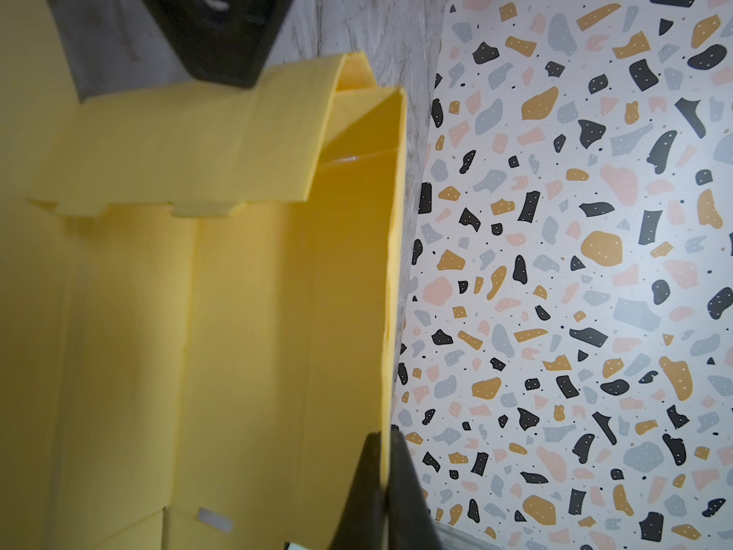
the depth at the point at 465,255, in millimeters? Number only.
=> 591
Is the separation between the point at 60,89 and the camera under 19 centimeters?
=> yes
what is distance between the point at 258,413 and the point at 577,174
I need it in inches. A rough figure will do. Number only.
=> 23
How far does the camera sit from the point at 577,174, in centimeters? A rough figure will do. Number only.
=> 50
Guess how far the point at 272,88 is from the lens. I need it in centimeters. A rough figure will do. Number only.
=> 8
